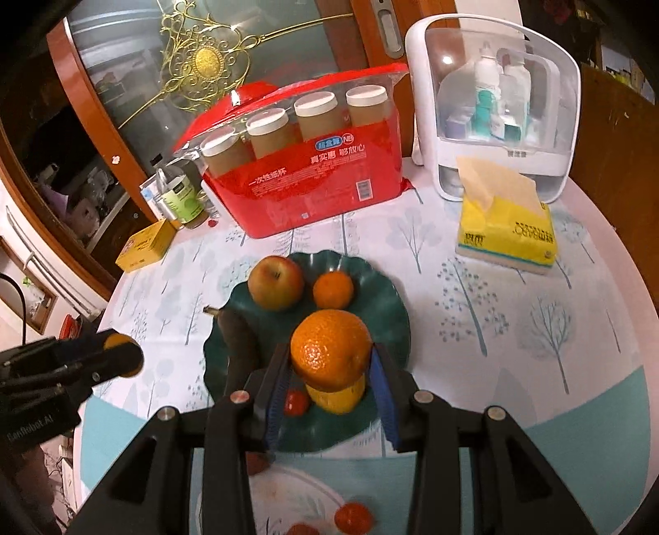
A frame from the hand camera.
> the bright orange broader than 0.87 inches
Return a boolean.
true
